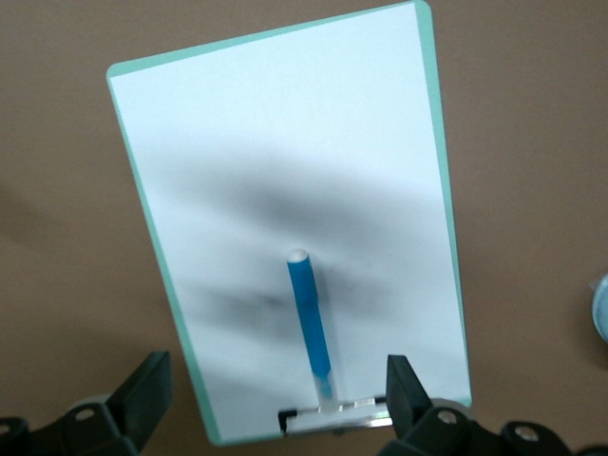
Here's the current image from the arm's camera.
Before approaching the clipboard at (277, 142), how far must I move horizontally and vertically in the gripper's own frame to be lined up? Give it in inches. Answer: The gripper should go 0.3 in left and 4.3 in up.
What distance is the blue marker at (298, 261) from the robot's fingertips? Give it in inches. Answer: 4.3 in away.
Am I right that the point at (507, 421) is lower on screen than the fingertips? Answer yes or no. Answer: Yes.
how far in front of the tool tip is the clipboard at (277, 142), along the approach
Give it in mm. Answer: Around 109 mm to go.
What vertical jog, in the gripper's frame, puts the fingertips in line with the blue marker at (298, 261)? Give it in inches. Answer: Go 1.0 in up.
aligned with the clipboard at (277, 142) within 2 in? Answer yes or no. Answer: no
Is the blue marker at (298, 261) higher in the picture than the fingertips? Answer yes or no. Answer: Yes.
